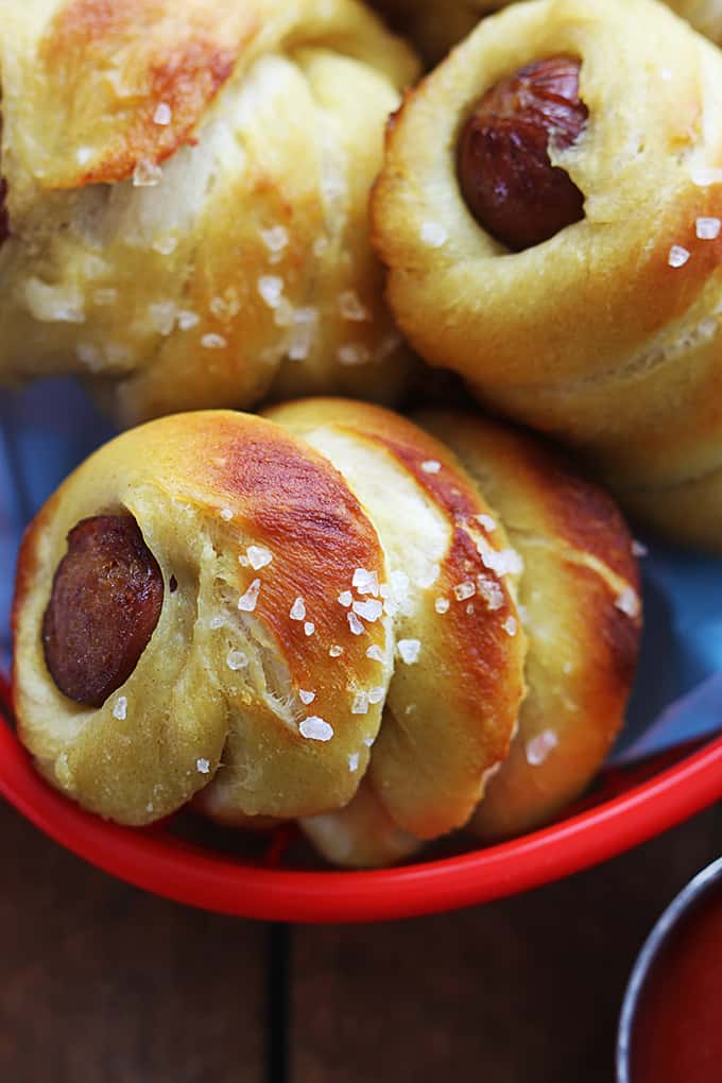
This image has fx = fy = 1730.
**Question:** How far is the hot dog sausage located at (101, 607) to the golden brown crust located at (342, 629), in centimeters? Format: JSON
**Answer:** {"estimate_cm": 3.1}

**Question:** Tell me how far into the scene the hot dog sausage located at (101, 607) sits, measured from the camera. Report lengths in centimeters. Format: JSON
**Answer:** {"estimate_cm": 21.8}

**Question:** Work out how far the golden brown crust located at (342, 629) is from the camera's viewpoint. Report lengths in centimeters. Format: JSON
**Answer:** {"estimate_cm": 21.2}

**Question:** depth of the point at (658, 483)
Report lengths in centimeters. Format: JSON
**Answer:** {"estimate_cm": 25.5}

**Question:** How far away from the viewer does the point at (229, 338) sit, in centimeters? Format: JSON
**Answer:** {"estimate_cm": 24.1}

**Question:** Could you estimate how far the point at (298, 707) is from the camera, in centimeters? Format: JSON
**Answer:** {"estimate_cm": 21.2}

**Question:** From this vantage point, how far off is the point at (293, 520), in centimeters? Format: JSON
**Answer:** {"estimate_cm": 21.2}

